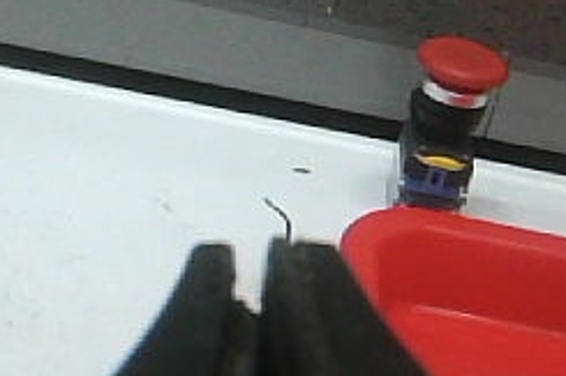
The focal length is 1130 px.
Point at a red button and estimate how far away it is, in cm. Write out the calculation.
Position in the image: (465, 65)
Opposite edges: (418, 50), (505, 79)
Size in pixels = √((505 − 418)² + (79 − 50)²) = 92 px
Actual size ≈ 3.7 cm
Distance from the camera = focal length × actual size ÷ size in pixels = 1130 × 3.7 ÷ 92 = 45.4 cm
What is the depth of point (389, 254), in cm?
42.1
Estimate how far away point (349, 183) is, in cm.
51.2
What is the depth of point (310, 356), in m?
0.09
